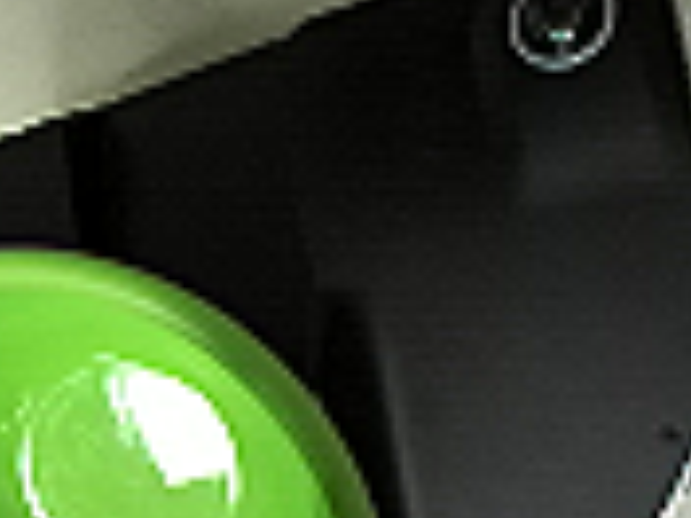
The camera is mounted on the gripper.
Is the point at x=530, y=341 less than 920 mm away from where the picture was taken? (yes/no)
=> Yes.
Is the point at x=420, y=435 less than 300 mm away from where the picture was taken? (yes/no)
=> No.
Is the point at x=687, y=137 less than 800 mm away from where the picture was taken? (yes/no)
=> Yes.
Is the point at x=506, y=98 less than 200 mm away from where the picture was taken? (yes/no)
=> No.
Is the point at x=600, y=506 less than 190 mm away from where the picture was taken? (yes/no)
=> No.
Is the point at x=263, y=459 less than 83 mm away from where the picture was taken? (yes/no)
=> No.
